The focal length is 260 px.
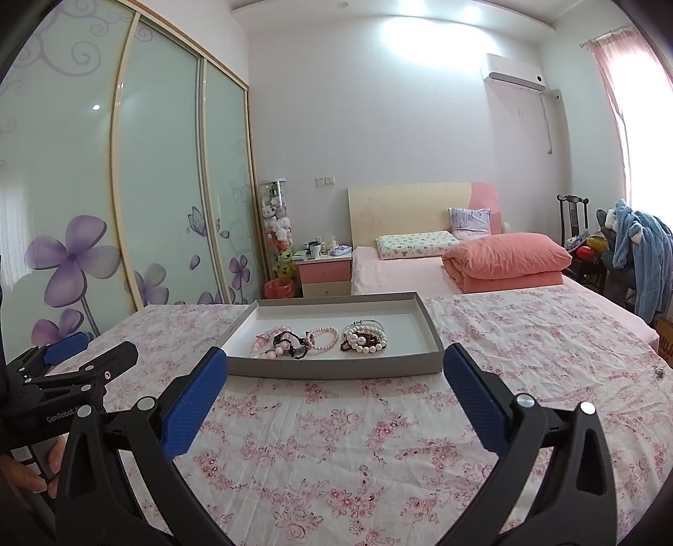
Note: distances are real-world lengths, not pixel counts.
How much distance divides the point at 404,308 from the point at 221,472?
0.41 metres

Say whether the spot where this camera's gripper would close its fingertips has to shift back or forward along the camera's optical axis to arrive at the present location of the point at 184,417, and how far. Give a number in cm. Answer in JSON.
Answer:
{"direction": "back", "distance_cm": 6.4}

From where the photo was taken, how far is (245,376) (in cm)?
33.2

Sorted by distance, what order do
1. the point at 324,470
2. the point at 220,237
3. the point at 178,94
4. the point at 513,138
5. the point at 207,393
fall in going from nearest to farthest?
1. the point at 207,393
2. the point at 324,470
3. the point at 178,94
4. the point at 220,237
5. the point at 513,138

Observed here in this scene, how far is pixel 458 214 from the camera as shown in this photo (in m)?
2.11

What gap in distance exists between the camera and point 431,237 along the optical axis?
2.07m

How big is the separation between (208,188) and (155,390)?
157.1cm

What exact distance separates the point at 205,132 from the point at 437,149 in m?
2.00

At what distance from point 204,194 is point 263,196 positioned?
76.1cm

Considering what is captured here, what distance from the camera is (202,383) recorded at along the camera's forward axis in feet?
0.27

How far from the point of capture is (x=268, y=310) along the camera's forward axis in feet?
1.70

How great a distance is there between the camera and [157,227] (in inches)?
43.52

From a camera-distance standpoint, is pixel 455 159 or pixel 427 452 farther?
pixel 455 159

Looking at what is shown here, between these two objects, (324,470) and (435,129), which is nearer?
(324,470)

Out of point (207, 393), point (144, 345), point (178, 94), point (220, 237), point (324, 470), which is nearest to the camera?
point (207, 393)

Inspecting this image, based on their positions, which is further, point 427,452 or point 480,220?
point 480,220

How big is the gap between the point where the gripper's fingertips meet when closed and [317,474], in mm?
155

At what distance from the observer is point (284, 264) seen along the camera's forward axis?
231.2 cm

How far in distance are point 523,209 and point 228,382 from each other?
9.682 ft

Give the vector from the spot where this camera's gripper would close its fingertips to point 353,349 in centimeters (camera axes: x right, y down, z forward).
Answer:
(2.5, 7.9, 24.7)

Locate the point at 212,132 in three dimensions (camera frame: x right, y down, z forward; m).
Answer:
(-0.919, -1.044, 1.571)

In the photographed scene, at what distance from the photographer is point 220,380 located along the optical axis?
97mm

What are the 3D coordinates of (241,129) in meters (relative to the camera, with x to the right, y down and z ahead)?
(-0.884, -1.337, 2.044)

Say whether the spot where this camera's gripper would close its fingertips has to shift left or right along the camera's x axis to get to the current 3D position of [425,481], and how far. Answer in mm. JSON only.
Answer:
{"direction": "right", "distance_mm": 74}

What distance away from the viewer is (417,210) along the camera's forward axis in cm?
224.1

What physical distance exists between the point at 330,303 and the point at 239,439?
0.32 metres

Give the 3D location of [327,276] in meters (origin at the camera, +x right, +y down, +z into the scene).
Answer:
(-0.068, 0.030, 2.181)
